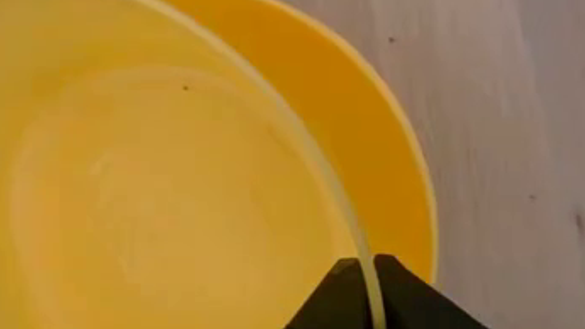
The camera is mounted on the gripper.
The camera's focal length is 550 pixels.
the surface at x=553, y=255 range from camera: 16.4 centimeters
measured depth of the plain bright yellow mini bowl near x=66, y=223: 14.6 centimeters
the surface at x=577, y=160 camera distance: 29.4 centimeters
